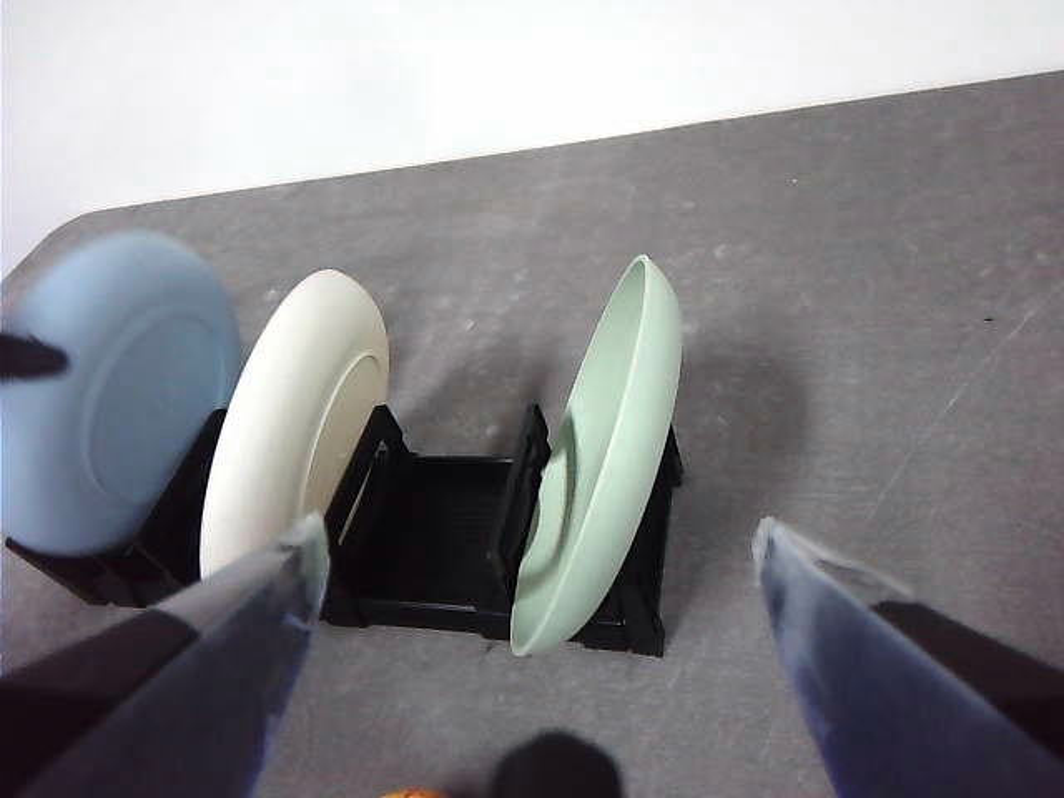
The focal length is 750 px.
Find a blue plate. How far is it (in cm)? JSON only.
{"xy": [108, 391], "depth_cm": 40.7}
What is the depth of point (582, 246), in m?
0.643
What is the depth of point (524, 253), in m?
0.660
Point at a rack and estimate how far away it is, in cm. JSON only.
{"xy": [433, 551], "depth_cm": 46.8}
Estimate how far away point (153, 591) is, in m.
0.488
